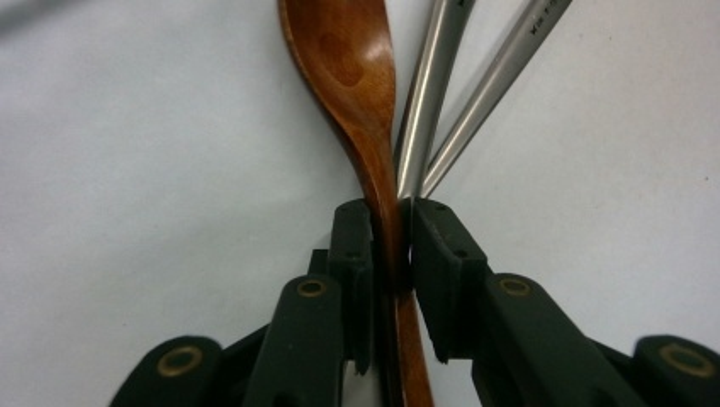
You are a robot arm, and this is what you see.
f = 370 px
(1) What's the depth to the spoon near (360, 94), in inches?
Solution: 3.8 in
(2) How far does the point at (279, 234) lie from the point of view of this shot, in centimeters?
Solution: 11.0 cm
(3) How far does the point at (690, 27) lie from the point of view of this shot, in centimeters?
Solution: 15.3 cm
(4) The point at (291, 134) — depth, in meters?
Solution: 0.113 m
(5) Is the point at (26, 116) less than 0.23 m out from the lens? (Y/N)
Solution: Y
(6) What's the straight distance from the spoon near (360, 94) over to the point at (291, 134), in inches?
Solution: 1.1 in
